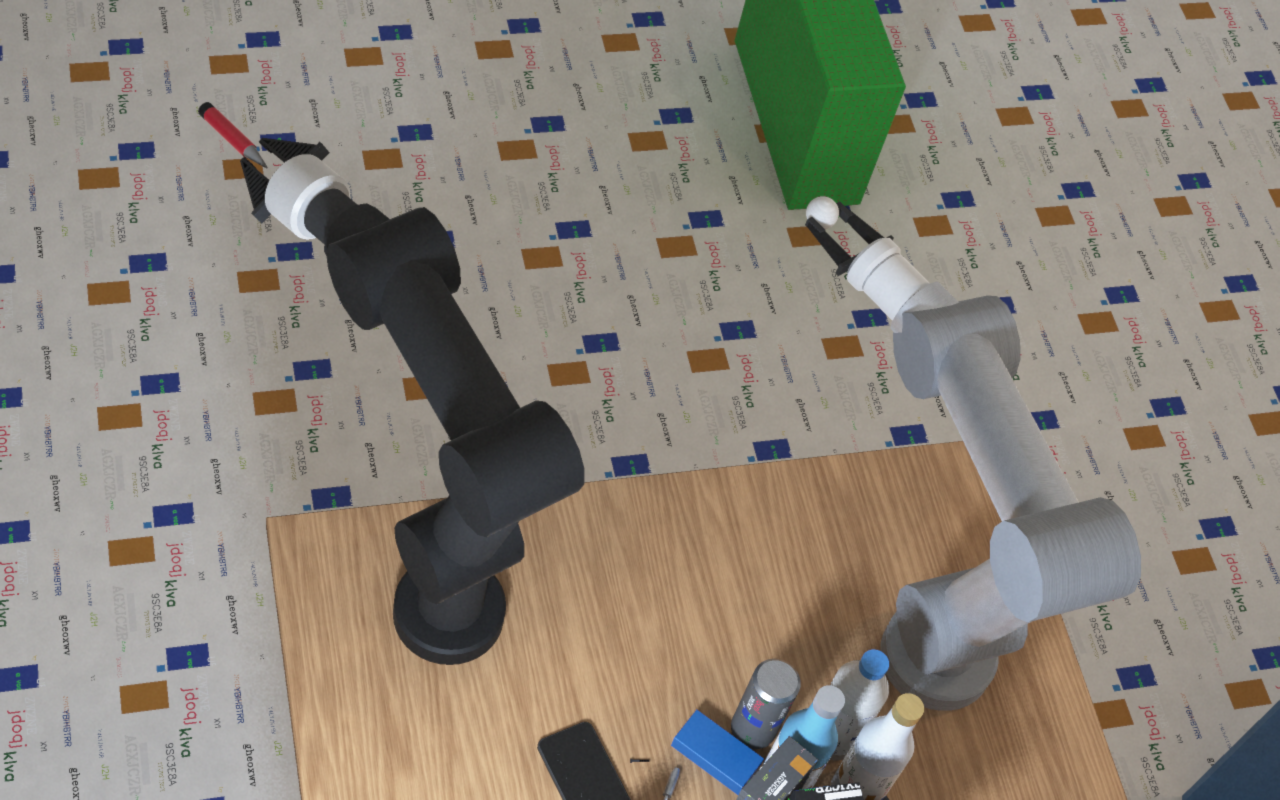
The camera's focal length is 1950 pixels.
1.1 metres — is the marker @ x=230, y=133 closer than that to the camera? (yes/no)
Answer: No.
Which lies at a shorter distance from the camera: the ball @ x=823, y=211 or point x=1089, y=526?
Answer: It looks like point x=1089, y=526 is nearer.
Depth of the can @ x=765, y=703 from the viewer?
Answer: It's 2.11 metres away.
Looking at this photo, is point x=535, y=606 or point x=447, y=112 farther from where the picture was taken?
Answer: Point x=447, y=112 is more distant.
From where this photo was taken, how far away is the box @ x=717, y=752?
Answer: It's about 2.18 metres away.
